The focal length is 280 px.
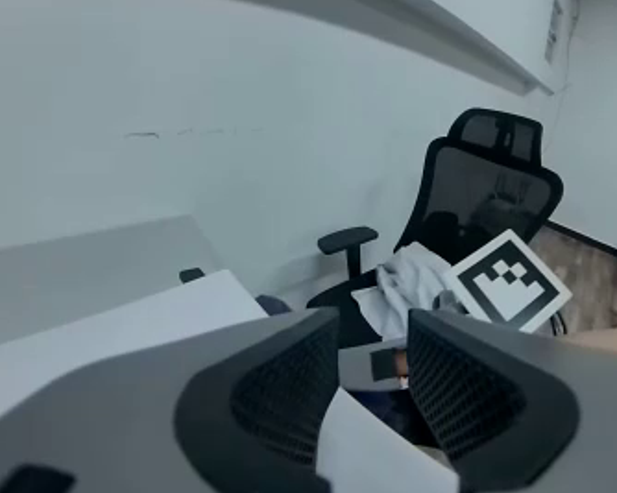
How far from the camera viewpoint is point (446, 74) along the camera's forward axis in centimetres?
103.3

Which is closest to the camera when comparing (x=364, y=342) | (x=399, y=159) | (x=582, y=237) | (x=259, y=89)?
(x=259, y=89)

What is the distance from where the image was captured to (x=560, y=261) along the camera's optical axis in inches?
75.37

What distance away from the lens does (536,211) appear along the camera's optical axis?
2.196ft

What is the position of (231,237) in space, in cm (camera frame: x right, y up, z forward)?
(-24.0, 2.5, 89.8)

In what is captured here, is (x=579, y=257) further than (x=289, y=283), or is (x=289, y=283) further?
(x=579, y=257)

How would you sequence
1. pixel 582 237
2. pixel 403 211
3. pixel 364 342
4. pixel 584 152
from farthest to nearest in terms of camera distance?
pixel 582 237 > pixel 584 152 > pixel 403 211 > pixel 364 342

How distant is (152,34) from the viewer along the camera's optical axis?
1.610 feet

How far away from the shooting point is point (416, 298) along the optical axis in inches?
33.55

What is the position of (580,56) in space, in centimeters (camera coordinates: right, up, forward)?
(253.2, 170.4, 142.5)

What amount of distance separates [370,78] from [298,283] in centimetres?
84.5

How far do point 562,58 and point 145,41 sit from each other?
311.5 cm

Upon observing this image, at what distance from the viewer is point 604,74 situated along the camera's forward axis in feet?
4.323

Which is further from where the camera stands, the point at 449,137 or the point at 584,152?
the point at 584,152

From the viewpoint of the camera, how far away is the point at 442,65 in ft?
3.242

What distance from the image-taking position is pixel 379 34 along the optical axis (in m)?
0.761

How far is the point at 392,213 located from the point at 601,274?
2331 millimetres

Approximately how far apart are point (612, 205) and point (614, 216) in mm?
119

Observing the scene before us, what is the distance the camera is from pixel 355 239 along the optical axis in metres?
0.949

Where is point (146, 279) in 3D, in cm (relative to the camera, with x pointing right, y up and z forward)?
(-33.4, -7.8, 57.7)

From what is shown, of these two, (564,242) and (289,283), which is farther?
(564,242)

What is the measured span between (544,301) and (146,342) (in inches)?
9.48

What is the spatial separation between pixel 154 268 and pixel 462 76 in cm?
152.6
